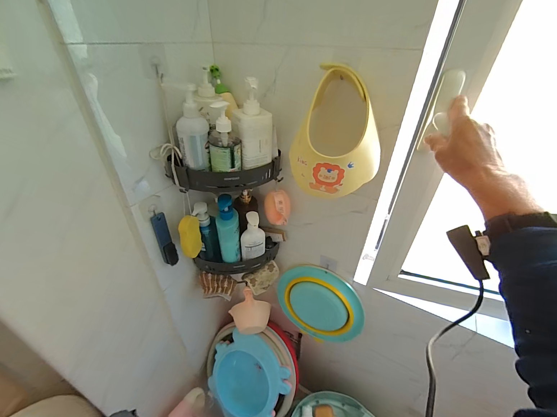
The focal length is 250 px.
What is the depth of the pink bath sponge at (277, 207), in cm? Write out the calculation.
Opposite edges: (278, 189), (278, 225)
Real size across the line of sight ≈ 10.2 cm
Apparent size = 225 - 189 = 36 px
Depth = focal length * real size / apparent size = 250 * 10.2 / 36 = 70.8 cm
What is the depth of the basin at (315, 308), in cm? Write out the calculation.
Opposite edges: (279, 303), (361, 303)
Real size across the line of sight ≈ 28.5 cm
Apparent size = 361 - 279 = 82 px
Depth = focal length * real size / apparent size = 250 * 28.5 / 82 = 86.9 cm
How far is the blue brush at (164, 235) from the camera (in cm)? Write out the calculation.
Opposite edges: (155, 212), (173, 265)
Real size across the line of sight ≈ 14.7 cm
Apparent size = sqrt((173 - 155)^2 + (265 - 212)^2) = 56 px
Depth = focal length * real size / apparent size = 250 * 14.7 / 56 = 65.6 cm
